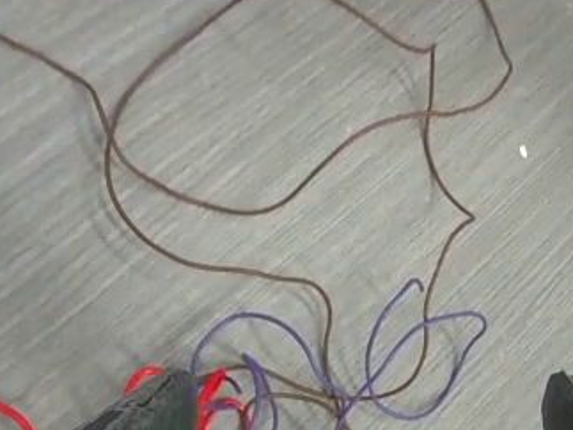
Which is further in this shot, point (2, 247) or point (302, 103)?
point (302, 103)

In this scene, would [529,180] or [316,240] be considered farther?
[529,180]

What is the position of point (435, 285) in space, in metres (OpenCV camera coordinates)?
(0.070, 0.033, 0.350)

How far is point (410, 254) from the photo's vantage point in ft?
1.137

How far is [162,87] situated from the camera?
1.016ft

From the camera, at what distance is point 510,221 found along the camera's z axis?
0.369 metres

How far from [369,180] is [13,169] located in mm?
142

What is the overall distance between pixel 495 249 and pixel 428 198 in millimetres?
45

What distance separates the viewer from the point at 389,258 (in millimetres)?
342

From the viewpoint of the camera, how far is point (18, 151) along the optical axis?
29.0 cm

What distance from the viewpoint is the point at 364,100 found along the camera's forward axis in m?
0.342

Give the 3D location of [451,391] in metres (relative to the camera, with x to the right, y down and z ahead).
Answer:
(0.078, 0.083, 0.351)

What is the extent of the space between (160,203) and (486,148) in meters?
0.158

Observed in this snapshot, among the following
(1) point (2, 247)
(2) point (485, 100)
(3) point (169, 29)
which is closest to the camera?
(1) point (2, 247)

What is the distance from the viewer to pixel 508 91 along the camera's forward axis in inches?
14.62

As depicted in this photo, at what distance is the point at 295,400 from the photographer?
32.3 centimetres

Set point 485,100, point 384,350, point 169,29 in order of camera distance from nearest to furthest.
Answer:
1. point 169,29
2. point 384,350
3. point 485,100

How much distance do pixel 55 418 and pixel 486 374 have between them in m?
0.194

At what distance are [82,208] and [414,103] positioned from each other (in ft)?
0.497

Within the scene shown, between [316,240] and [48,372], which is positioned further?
[316,240]

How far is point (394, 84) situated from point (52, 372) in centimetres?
18.6

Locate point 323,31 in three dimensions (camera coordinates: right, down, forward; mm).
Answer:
(17, -78, 336)

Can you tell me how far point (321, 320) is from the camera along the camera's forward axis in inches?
12.94
